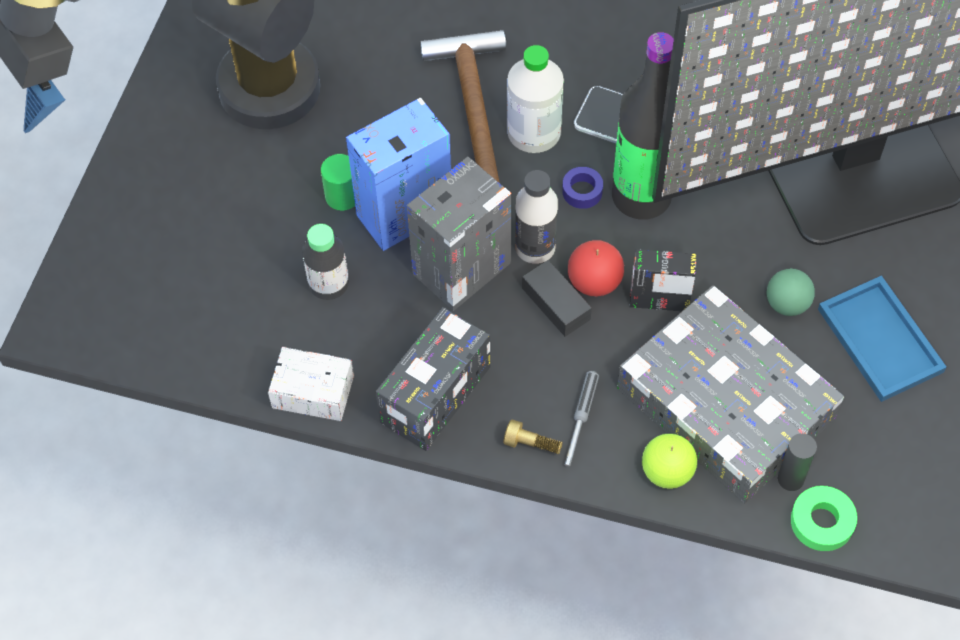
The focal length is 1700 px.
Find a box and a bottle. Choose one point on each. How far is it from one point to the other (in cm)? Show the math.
Box: pixel (433, 378), depth ~ 192.7 cm
Bottle: pixel (325, 263), depth ~ 200.5 cm
Difference across the image ~ 18.6 cm
Depth difference = 200.5 - 192.7 = 7.8 cm
Distance = sqrt(difference across the image**2 + depth difference**2) = sqrt(18.6**2 + 7.8**2) = 20.2 cm
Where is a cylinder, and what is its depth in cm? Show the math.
Pixel: (338, 182)
Edges: (333, 155), (341, 209)
Apparent size = sqrt((341 - 333)**2 + (209 - 155)**2) = 55 px
Real size ~ 6.9 cm
Distance = focal length * real size / apparent size = 1700 * 6.9 / 55 = 213.3 cm
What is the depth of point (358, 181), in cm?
204.0
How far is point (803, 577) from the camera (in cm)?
265.2
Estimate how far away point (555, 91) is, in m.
2.086
